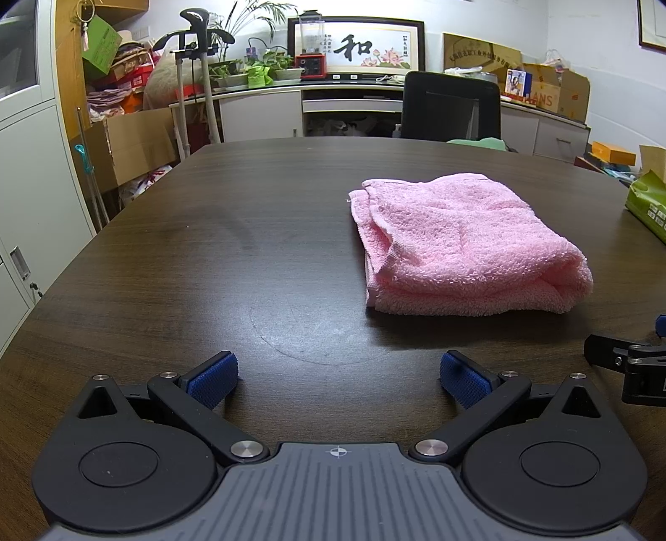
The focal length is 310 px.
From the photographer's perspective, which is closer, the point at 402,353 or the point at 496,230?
the point at 402,353

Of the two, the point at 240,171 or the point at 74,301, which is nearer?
the point at 74,301

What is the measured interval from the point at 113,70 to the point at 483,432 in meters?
2.19

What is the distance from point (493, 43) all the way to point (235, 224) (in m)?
2.23

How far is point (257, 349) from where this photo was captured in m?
0.17

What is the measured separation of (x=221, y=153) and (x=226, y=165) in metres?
0.09

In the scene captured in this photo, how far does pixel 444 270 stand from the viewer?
17.1 cm

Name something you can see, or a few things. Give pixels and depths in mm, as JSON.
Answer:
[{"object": "table", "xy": [249, 258], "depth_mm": 236}, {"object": "chair", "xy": [451, 107], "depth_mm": 1167}]

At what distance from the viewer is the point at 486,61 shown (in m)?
1.56

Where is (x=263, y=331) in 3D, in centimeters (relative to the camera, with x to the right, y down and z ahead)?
(-4.1, 3.5, 17.8)

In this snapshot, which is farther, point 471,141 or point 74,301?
point 471,141

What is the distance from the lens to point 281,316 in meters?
0.19

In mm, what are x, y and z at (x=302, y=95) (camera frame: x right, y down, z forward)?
(-151, -841, 1339)

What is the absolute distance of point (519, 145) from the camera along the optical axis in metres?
1.39

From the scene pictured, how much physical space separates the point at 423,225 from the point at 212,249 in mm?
169

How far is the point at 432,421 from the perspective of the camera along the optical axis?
12.9 cm

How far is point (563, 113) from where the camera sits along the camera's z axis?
4.263ft

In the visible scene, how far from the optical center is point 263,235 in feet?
0.87
